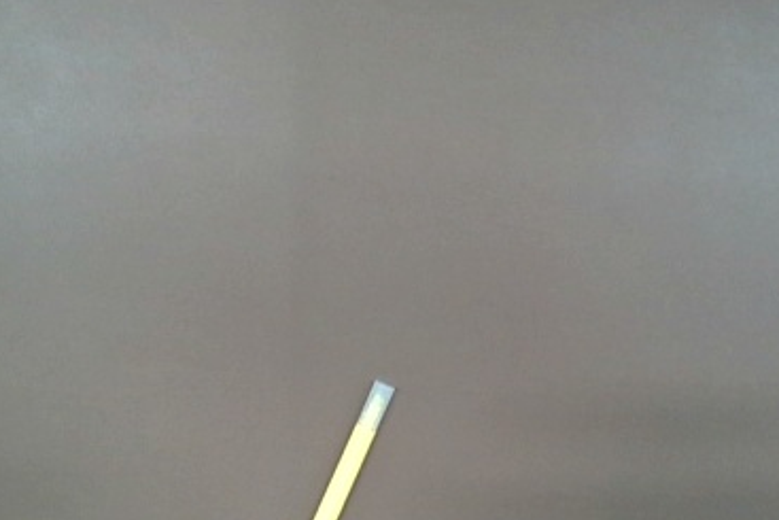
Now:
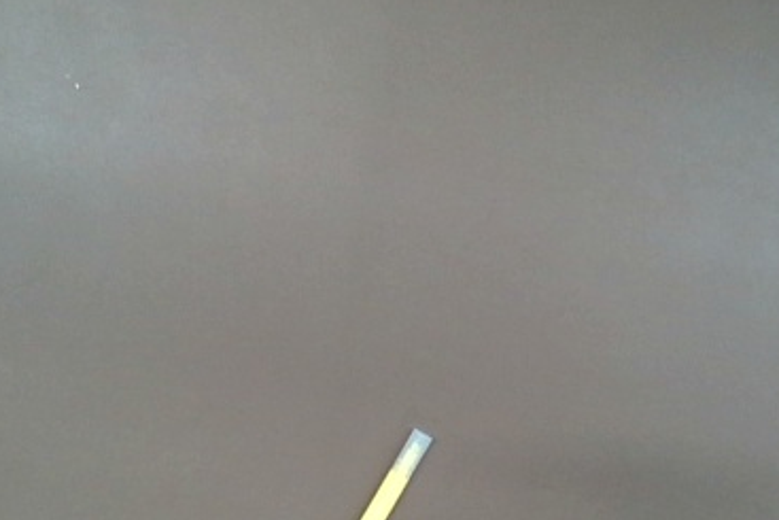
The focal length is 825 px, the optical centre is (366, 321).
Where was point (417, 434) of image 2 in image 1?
[378, 385]
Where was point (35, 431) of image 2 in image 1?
out of view
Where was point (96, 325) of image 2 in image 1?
[45, 312]
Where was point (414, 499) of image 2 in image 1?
[384, 452]
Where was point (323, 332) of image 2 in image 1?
[273, 293]
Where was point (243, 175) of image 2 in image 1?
[172, 143]
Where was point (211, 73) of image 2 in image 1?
[127, 43]
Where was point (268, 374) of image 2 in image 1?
[222, 342]
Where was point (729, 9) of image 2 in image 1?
out of view
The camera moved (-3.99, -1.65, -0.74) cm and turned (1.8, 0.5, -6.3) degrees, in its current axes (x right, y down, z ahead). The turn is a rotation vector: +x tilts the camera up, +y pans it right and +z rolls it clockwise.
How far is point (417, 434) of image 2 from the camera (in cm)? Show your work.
In image 1: (378, 385)
Lens distortion: small
With the camera's turn undone = (378, 385) rotated by (-1.8, -0.5, 6.3) degrees = (362, 412)
Shift in x = 362 - 417 = -55 px
Pixels from centre = 362 - 366 = -4 px
Depth = (focal length × move right - pixels from centre × move ahead) / shift = (825 × (-3.99) - (-4) × (-0.74)) / (-55) = (-3291.75 - 2.96) / (-55) = -3294.71 / (-55) = 59.9 cm
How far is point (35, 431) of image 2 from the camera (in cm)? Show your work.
In image 1: out of view, so can't triangulate
Depth by eye ≈ 60.3 cm
